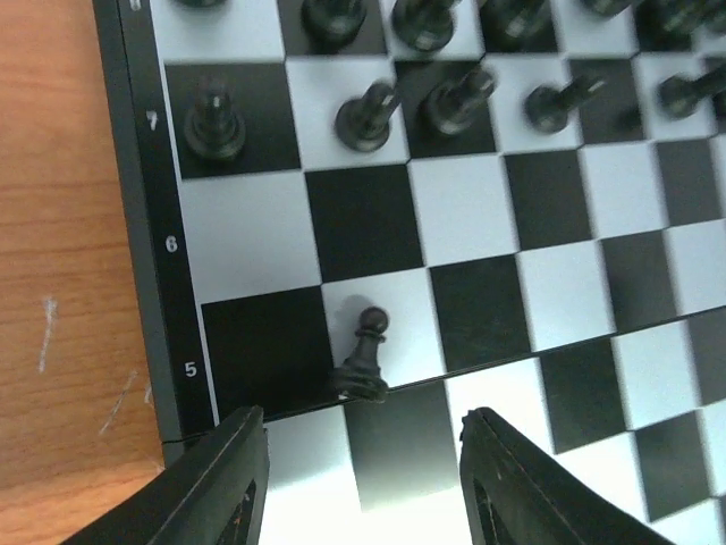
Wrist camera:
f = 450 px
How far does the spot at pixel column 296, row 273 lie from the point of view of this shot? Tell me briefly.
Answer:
That's 0.119 metres.
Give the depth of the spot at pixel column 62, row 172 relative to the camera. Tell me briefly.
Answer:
I'd estimate 0.119 metres.
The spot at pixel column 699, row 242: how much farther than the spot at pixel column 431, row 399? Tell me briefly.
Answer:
Something like 0.034 metres.
